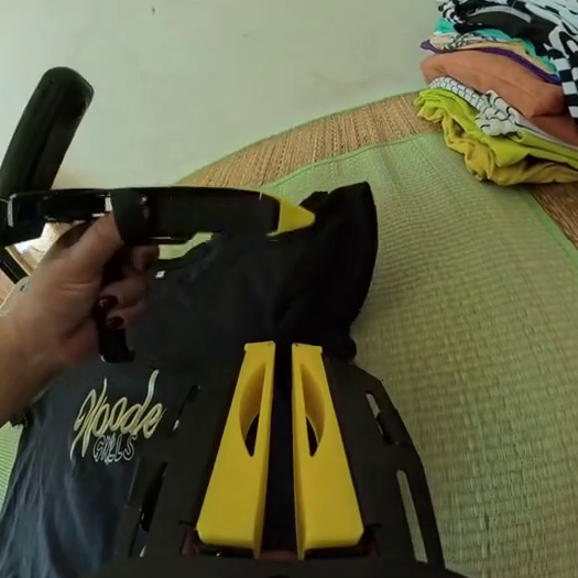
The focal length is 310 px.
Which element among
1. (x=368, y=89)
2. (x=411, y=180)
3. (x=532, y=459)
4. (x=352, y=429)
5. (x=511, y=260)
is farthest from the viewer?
(x=368, y=89)

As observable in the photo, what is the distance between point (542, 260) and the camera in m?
0.195

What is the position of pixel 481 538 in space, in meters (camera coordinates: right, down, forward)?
(0.098, 0.116, 0.100)

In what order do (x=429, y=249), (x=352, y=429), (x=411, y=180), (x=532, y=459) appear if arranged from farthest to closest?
1. (x=411, y=180)
2. (x=429, y=249)
3. (x=532, y=459)
4. (x=352, y=429)

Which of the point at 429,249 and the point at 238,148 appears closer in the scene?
the point at 429,249

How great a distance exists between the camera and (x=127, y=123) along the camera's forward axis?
0.654 meters

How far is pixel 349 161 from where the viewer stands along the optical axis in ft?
1.414

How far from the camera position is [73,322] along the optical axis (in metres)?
0.158

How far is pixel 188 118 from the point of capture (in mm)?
646

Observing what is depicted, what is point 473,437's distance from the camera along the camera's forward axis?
5.48 inches

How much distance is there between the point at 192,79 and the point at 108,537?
78.3 centimetres

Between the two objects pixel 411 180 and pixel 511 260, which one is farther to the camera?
pixel 411 180

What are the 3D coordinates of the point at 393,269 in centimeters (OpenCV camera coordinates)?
(8.7, -1.8, 25.2)

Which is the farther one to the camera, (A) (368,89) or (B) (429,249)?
(A) (368,89)

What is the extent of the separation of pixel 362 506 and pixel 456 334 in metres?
0.165

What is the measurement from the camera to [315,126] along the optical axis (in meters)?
0.596

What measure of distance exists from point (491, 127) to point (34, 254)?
126.3cm

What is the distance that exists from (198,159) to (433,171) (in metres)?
0.572

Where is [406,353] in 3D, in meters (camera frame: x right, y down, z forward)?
(0.080, 0.041, 0.195)

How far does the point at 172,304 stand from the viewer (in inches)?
14.13

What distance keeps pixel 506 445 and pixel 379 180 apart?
0.313 metres

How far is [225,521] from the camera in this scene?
2.02 inches

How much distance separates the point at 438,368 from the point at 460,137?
312 mm
